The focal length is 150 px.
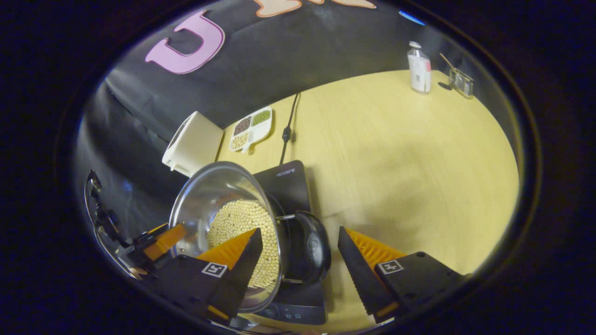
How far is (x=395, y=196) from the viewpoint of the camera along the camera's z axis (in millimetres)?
197

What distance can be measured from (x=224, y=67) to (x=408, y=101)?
50.2 cm

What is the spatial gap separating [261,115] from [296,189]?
1.093ft

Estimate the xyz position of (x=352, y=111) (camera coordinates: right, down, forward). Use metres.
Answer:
(0.127, -0.159, 0.312)

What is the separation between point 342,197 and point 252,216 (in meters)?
0.15

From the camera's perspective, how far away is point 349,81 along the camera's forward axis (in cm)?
37.3

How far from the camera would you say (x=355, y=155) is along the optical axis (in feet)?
0.86

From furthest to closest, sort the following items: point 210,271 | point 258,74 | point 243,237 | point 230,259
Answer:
point 258,74, point 243,237, point 230,259, point 210,271

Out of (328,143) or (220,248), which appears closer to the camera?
(220,248)

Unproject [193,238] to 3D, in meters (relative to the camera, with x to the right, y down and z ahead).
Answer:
(-0.220, 0.161, 0.225)

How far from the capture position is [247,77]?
0.34 meters

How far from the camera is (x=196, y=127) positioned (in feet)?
1.26

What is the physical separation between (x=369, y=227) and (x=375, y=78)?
46.8 centimetres

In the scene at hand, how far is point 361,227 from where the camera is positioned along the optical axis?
0.659 feet

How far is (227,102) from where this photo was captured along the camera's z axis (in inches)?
16.18

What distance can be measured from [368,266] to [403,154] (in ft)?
0.75

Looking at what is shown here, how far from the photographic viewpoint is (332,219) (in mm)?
227

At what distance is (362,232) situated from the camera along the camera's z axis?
19.6cm

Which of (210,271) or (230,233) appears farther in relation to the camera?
(230,233)

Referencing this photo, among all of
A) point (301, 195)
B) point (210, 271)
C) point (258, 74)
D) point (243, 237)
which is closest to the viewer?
point (210, 271)

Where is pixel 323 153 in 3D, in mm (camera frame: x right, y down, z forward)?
(50, -40, 293)

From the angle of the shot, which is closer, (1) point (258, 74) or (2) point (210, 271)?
(2) point (210, 271)

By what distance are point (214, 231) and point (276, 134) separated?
30.6 cm
